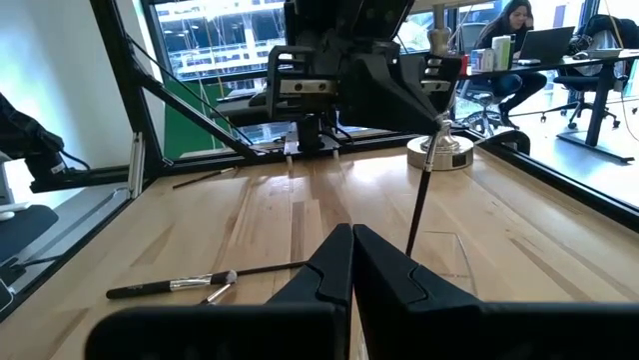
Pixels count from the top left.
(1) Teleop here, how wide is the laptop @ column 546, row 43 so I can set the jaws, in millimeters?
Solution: approximately 239 millimeters
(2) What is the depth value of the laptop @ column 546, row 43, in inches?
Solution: approximately 99.5 inches
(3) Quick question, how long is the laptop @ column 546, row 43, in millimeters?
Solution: approximately 346 millimeters
